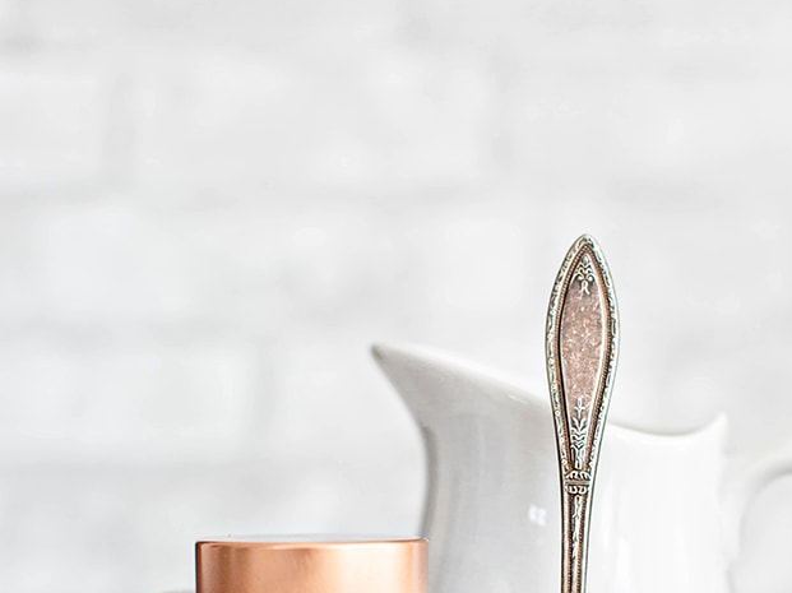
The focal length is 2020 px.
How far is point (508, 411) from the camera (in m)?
0.467
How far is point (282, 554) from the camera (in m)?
0.423
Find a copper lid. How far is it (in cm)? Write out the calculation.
Location: (311, 574)
Edge pixels: (195, 574), (426, 574)
Size in pixels = 426 - 195 = 231 px
Real size ~ 4.8 cm
Distance from the camera = focal length * real size / size in pixels = 2020 * 4.8 / 231 = 42.0 cm
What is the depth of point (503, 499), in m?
0.471
